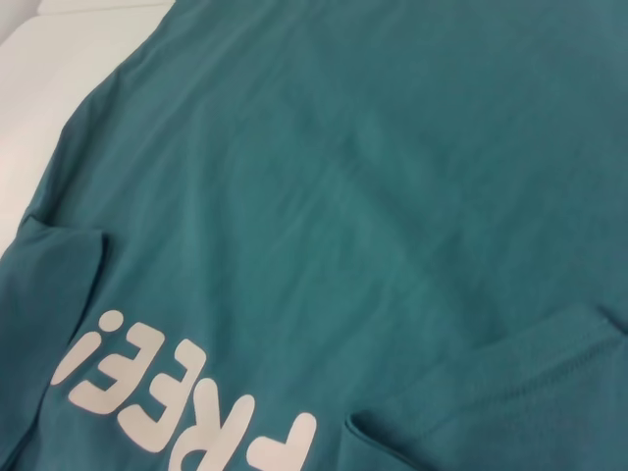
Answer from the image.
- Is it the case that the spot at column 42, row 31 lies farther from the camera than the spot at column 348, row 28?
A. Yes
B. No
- A
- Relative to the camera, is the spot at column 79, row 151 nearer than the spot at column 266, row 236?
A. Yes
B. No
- B
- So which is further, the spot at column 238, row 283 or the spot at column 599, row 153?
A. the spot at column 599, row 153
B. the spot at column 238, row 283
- B
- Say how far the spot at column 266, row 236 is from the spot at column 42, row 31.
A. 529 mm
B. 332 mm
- A
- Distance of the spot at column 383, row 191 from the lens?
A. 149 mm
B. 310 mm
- B
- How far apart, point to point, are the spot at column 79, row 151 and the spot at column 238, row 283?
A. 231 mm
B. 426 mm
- A
